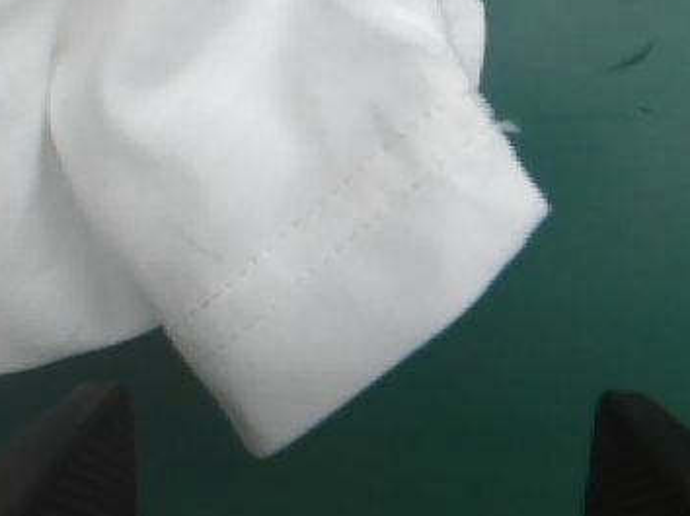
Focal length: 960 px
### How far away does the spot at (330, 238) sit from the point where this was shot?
13.6 cm.

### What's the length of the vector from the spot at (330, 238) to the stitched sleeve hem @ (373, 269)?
0.7 cm.

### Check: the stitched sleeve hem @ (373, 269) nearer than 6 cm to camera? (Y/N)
N.

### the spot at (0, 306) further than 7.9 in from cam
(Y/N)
N.

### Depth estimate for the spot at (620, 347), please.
19.0 cm.

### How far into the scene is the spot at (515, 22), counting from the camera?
17.2 cm.

